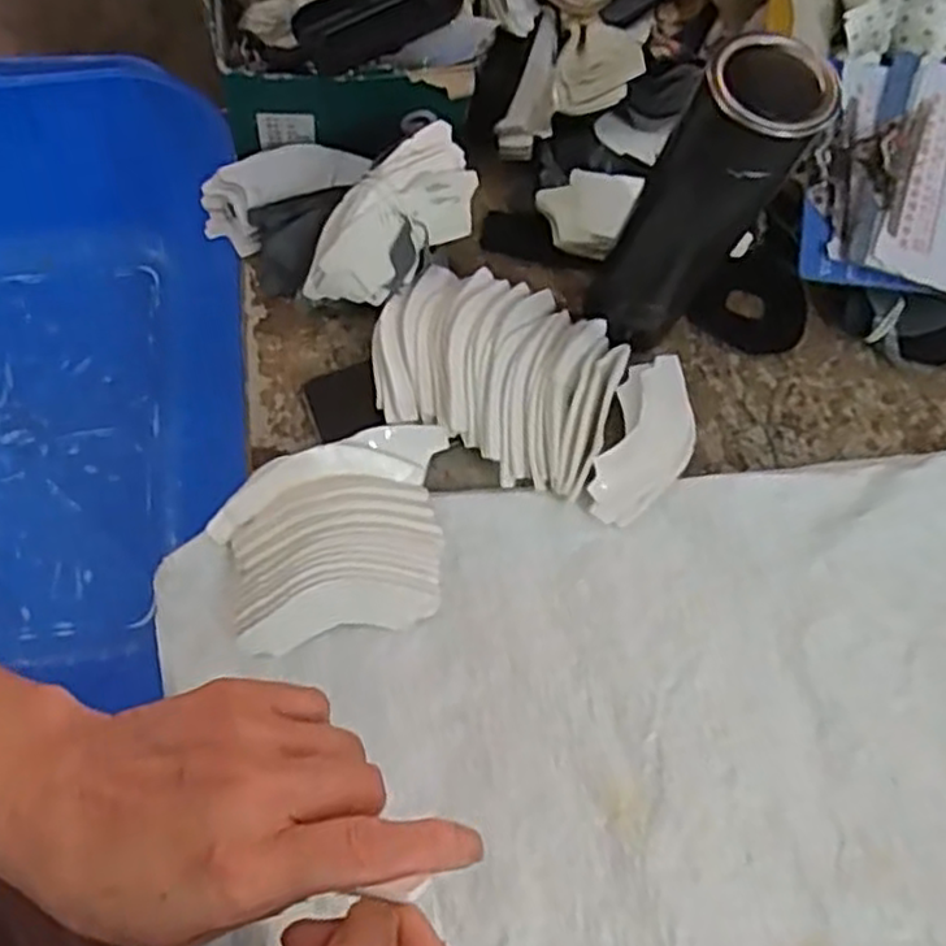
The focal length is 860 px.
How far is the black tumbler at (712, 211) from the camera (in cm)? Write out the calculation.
Edges: (805, 46), (597, 318)
Actual size ≈ 20.0 cm
Size in pixels = √((805 - 597)² + (318 - 46)²) = 342 px
Depth = focal length · actual size / size in pixels = 860 · 20.0 / 342 = 50.3 cm
